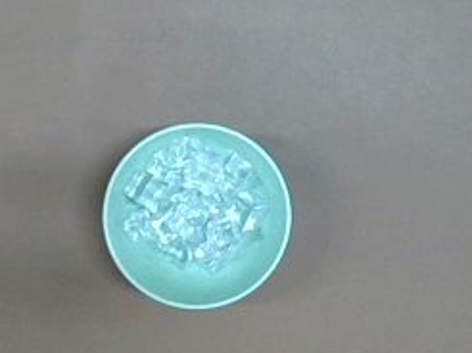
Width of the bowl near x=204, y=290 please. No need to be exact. 14 cm.
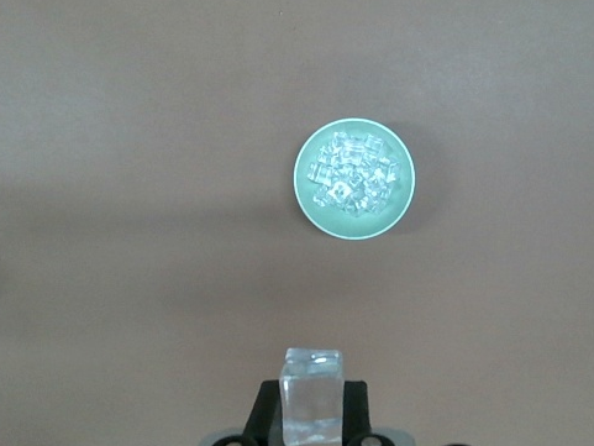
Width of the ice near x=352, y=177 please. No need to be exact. 10 cm.
